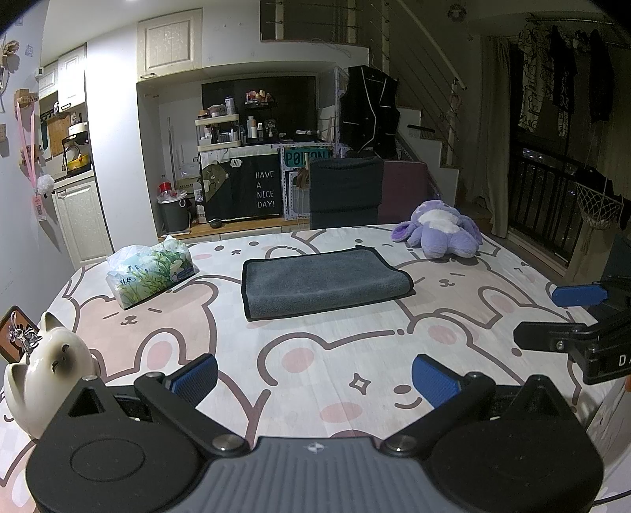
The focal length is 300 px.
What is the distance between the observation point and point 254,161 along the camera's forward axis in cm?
201.7

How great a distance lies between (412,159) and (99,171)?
246.4cm

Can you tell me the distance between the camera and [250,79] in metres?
1.924

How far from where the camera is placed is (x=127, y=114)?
58.58 inches

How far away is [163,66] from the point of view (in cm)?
136.5

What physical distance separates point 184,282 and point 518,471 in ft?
2.021

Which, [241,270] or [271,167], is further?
[271,167]

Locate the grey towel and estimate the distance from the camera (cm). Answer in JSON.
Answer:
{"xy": [323, 282], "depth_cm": 54.0}

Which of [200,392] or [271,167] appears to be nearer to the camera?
[200,392]

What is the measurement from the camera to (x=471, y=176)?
2.715m

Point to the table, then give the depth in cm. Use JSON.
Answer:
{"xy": [355, 355], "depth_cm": 40.3}

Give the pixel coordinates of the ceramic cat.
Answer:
(47, 367)

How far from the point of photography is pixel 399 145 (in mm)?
2076

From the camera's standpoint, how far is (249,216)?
2235mm

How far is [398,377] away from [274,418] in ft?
0.550

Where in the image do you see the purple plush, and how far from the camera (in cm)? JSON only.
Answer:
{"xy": [442, 233], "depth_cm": 62.0}

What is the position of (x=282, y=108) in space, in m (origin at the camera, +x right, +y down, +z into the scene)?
(-0.270, -1.498, 2.123)

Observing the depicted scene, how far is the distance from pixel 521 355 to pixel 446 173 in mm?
2362

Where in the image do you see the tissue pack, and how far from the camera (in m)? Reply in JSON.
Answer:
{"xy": [152, 274], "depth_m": 0.503}

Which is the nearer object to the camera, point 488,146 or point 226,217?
point 226,217

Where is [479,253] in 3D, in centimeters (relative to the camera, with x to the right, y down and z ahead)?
(42.7, -9.0, 67.4)

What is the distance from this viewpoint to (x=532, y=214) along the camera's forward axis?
234.6 cm
